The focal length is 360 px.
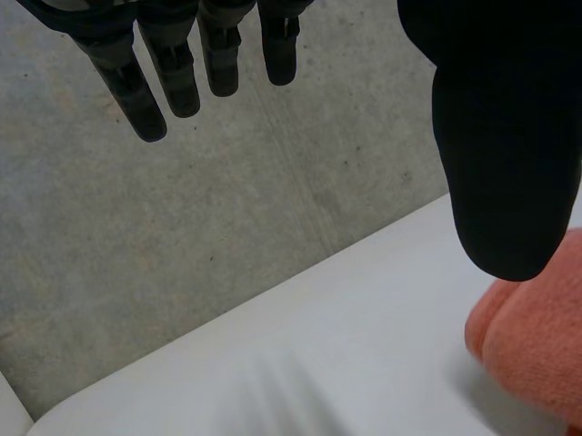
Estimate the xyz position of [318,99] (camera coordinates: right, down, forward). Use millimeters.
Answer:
(51, -231, 676)

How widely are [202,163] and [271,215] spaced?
0.508ft

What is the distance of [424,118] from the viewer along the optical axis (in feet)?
2.436

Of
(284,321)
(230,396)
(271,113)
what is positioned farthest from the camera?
(271,113)

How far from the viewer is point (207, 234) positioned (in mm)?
631

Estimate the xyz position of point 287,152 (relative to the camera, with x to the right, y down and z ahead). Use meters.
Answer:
(-0.008, -0.128, 0.665)

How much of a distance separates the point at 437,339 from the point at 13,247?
0.613m

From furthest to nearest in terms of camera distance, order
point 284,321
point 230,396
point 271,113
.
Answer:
point 271,113 > point 284,321 > point 230,396

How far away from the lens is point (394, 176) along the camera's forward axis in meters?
0.730

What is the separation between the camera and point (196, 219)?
62.5cm

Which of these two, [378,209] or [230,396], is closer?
[230,396]

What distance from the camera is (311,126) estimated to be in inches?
26.56

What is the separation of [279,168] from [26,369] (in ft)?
1.737

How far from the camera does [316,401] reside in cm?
32.4

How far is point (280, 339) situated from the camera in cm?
46.2

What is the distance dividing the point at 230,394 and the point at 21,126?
1.669ft

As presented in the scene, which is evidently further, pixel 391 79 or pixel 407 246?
pixel 391 79

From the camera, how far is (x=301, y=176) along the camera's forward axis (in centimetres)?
67.5

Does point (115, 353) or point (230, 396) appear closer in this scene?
point (230, 396)

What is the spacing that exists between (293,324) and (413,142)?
46.8cm

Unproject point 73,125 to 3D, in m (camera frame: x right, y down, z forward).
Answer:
(-0.348, -0.152, 0.564)

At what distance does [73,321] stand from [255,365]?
347mm

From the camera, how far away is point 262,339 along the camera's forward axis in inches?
19.13
